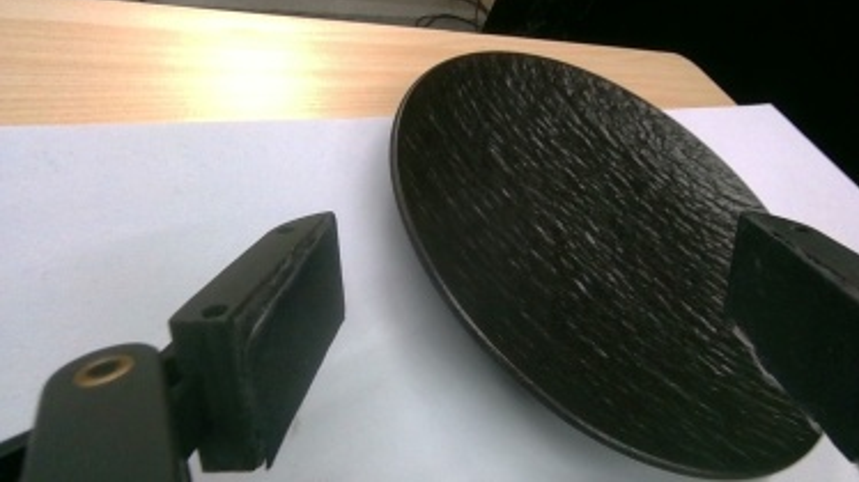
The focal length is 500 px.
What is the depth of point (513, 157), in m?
0.223
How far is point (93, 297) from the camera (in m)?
0.123
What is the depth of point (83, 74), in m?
0.190
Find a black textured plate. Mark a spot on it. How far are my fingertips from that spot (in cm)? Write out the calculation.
Where the fingertips would meet: at (532, 235), depth ≈ 11.2 cm
Black textured plate: at (570, 200), depth ≈ 22.4 cm
Ahead = object depth − fingertip depth = 22.4 − 11.2 = 11.2 cm
Right of the fingertips ≈ 2.8 cm
Down from the fingertips ≈ -0.9 cm
Straight-line distance = √(ahead² + right² + down²) = √(11.2² + 2.8² + (-0.9)²) = 11.6 cm
